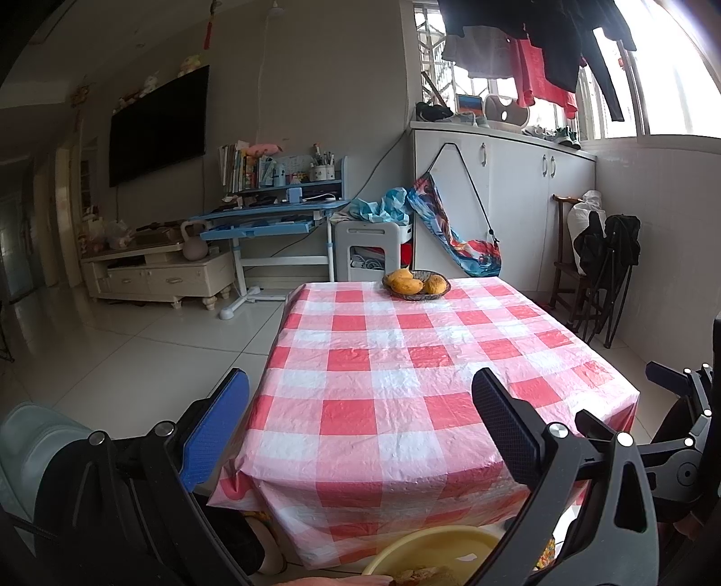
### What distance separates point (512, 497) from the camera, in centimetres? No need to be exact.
23 centimetres

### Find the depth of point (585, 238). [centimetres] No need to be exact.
95 centimetres

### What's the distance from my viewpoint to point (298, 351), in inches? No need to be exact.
15 inches

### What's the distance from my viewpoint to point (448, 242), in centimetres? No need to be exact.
132 centimetres

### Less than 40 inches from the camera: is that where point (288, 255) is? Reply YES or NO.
NO

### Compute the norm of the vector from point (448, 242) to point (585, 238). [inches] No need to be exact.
28 inches

